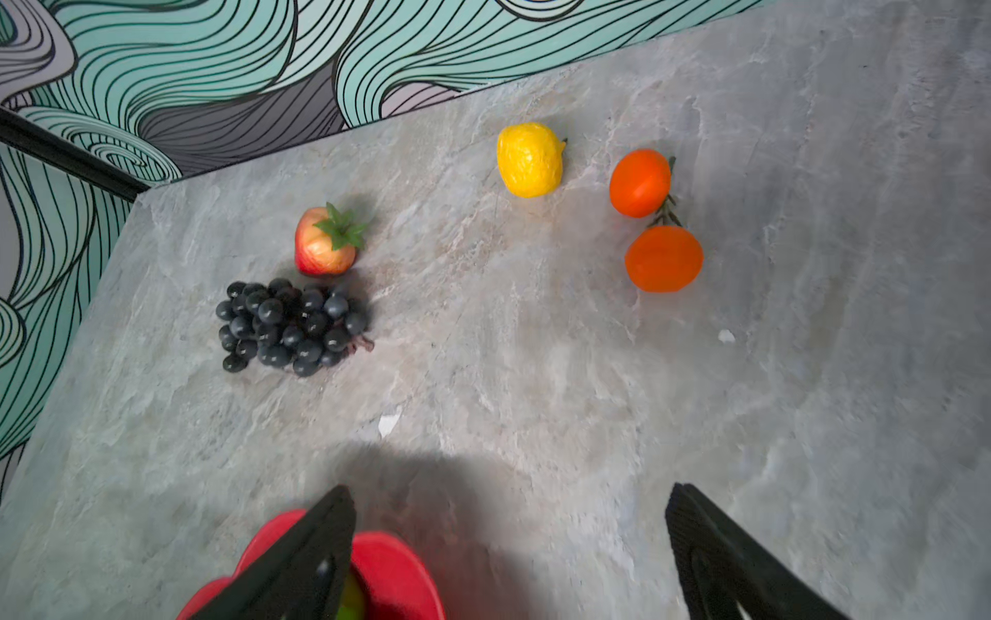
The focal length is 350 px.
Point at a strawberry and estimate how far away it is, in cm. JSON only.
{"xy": [328, 233], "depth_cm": 30.3}
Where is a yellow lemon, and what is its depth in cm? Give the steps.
Pixel: (528, 151)
Opposite edges: (497, 160), (562, 160)
Size in the image = 562 - 497 = 65 px
Actual size ≈ 4.8 cm
Distance from the camera = focal length × actual size / size in the image = 350 × 4.8 / 65 = 25.8 cm
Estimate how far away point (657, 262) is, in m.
0.20
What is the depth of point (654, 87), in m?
0.29
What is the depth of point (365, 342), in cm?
30.3
